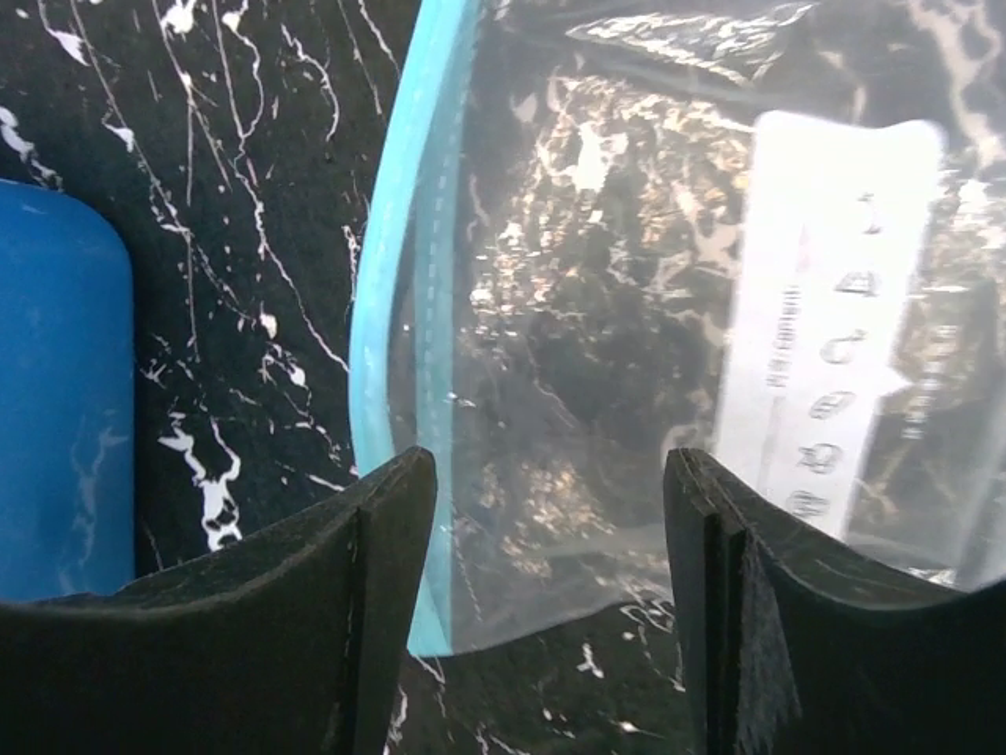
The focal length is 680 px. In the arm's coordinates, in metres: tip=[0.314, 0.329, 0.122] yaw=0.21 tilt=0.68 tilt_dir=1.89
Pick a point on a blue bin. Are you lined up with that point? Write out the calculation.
Blue bin: at (27, 389)
Spot straight below the gripper: (581, 371)
Gap right in the image: about -0.155 m
Gap up in the image: about 0.005 m, ignoring height (the point only appears below the landing spot because of the viewpoint)
Image right, in the arm's axes = (cos(yaw), sin(yaw)) = (cos(0.21), sin(0.21)) = (0.978, 0.208)
Image up, in the arm's axes = (-sin(yaw), cos(yaw)) = (-0.208, 0.978)
Move = gap right * image right + gap up * image up = -0.155 * (0.978, 0.208) + 0.005 * (-0.208, 0.978) = (-0.153, -0.027) m
New position = tip + move = (0.314, 0.329) + (-0.153, -0.027) = (0.161, 0.302) m
Distance to move = sqrt((-0.153)^2 + (-0.027)^2) = 0.155 m
Lined up (within 0.02 m)? 0.155 >= 0.02, so no
